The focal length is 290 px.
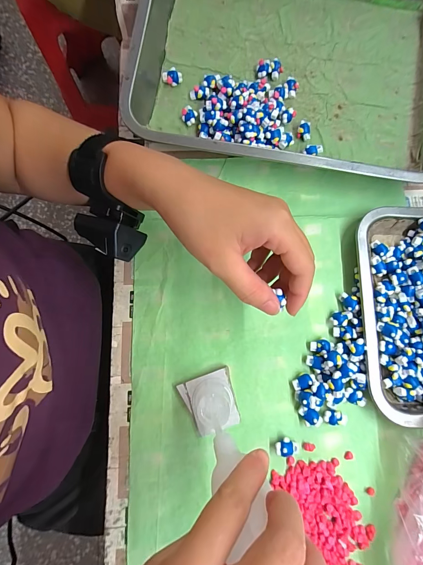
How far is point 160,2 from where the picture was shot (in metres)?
0.318

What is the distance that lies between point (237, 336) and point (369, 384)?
0.131 m

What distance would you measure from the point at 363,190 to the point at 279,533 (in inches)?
12.29

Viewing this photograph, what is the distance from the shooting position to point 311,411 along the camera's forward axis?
266 mm

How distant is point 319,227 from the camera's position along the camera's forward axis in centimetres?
30.2

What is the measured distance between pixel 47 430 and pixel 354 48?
513 mm

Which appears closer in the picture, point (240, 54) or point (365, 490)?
point (365, 490)

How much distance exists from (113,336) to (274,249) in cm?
18.6

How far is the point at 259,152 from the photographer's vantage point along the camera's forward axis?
0.278 metres

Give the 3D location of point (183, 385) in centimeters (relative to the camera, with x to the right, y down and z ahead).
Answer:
(-2.5, 9.5, 27.2)

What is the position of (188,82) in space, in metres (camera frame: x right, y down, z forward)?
(-0.026, -0.241, 0.337)

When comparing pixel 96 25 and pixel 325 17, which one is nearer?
pixel 325 17

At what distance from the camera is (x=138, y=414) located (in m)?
0.274

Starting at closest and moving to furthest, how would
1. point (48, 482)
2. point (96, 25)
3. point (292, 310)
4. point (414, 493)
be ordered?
point (292, 310), point (414, 493), point (48, 482), point (96, 25)

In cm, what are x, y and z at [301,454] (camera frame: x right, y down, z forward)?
(8.4, 15.7, 26.6)

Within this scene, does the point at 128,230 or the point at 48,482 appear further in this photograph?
the point at 48,482

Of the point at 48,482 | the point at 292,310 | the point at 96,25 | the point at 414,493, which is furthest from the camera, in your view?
the point at 96,25

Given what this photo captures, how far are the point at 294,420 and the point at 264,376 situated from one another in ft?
0.158

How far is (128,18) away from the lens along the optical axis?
1.215 feet

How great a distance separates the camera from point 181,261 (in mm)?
300

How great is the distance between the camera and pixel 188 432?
27.3 cm

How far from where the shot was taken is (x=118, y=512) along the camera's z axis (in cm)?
26.3

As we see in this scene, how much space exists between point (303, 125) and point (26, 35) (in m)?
2.117
